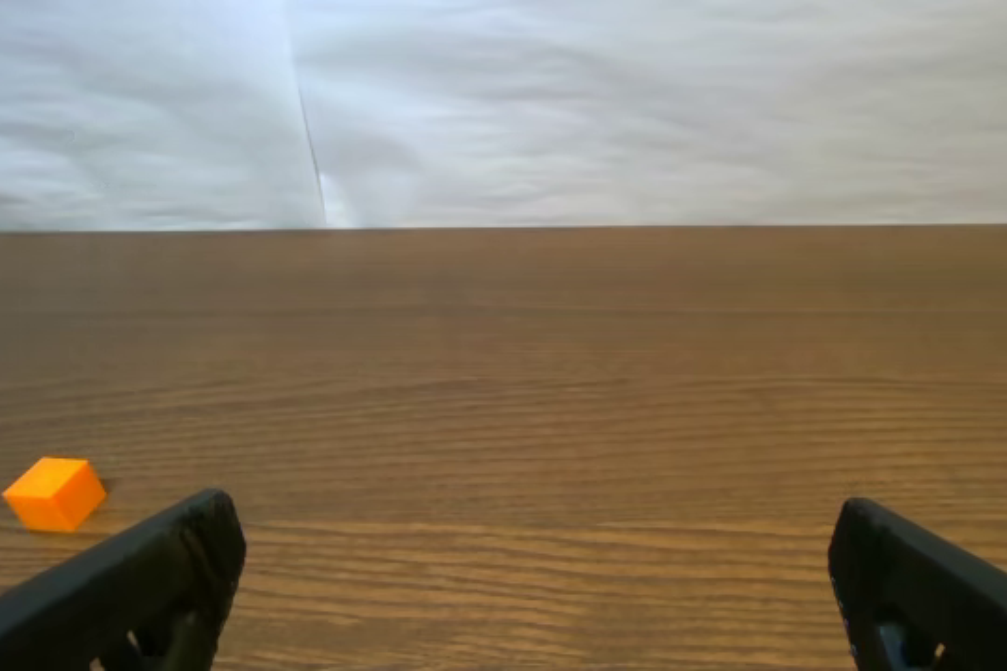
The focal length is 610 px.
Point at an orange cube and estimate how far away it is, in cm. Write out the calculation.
Location: (55, 494)
Opposite edges: (31, 466), (82, 522)
Size in pixels = sqrt((82 - 31)^2 + (522 - 466)^2) = 76 px
Actual size ≈ 4.0 cm
Depth = focal length * actual size / size in pixels = 610 * 4.0 / 76 = 32.1 cm
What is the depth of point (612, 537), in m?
0.306
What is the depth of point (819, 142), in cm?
58.5
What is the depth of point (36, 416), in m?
0.397
